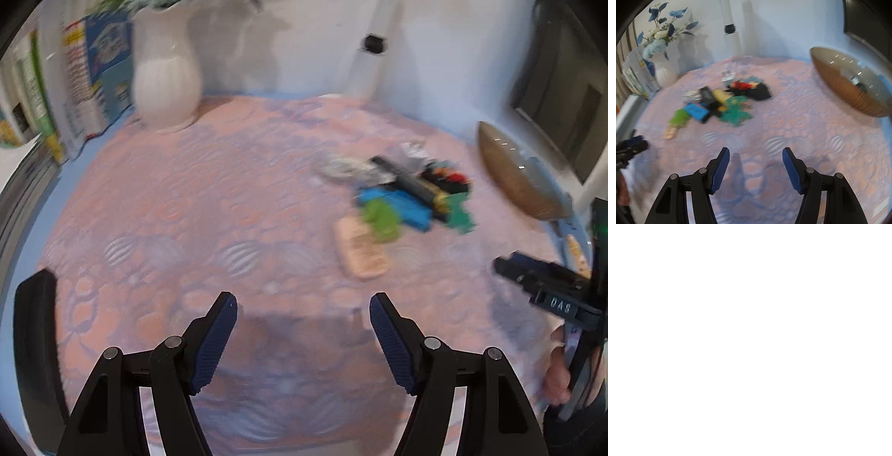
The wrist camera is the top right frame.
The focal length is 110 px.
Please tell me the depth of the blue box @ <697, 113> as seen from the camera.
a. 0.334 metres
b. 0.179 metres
b
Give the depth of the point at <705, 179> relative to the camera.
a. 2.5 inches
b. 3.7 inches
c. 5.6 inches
a
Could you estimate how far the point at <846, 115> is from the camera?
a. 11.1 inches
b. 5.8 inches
b
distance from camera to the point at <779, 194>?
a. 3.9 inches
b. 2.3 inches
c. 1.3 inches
a
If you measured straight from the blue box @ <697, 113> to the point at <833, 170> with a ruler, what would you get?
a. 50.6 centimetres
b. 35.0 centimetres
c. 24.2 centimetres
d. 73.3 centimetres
c
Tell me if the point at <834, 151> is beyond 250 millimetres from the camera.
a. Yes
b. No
b
